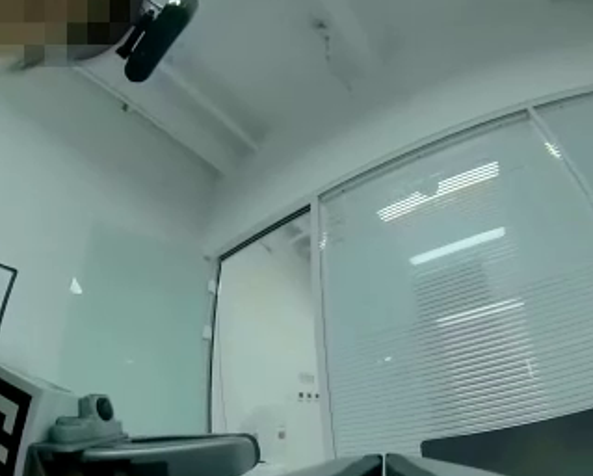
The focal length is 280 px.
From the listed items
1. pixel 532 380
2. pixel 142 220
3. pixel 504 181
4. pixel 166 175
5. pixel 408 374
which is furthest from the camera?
pixel 166 175

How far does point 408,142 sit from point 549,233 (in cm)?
90.1

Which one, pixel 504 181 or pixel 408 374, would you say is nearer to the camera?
pixel 408 374

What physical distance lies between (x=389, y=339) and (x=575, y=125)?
1316 millimetres

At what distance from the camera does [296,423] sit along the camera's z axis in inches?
66.65

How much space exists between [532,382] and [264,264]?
1.749 metres

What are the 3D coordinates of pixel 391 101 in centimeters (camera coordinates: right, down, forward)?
(56.4, -92.1, 177.8)

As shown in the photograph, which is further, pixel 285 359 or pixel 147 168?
pixel 147 168

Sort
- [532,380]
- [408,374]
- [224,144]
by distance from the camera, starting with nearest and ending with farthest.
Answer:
[532,380]
[408,374]
[224,144]

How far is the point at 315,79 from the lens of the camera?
91.24 inches

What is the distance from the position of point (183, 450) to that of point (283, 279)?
1.819 metres

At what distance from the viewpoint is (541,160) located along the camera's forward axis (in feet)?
3.075

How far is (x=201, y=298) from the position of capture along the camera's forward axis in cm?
193.4

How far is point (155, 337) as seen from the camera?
5.289 ft

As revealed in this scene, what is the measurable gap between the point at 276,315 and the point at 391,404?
1.141m

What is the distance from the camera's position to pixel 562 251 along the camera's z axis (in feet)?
2.321

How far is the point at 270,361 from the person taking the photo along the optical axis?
182.8cm

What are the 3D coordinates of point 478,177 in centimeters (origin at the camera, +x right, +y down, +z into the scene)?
(77.7, -31.3, 110.1)

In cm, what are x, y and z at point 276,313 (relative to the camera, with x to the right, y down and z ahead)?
(-15.0, 49.6, 188.4)

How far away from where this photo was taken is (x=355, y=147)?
1.724m

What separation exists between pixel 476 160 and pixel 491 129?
0.765ft

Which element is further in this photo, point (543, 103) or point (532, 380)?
point (543, 103)

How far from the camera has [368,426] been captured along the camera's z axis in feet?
2.802
